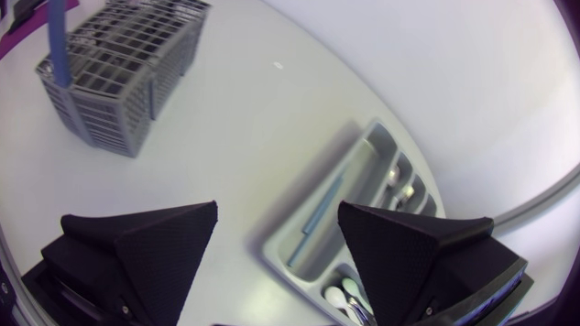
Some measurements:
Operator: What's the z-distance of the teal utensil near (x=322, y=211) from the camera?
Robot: 30.8 centimetres.
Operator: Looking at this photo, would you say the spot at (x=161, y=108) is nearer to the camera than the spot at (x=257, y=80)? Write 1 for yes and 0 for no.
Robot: 1
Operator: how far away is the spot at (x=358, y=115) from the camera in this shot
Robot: 48.6 centimetres.
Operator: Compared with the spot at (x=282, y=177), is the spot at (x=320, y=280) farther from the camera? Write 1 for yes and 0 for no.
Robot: 0
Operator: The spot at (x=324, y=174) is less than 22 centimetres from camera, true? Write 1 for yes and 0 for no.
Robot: 0
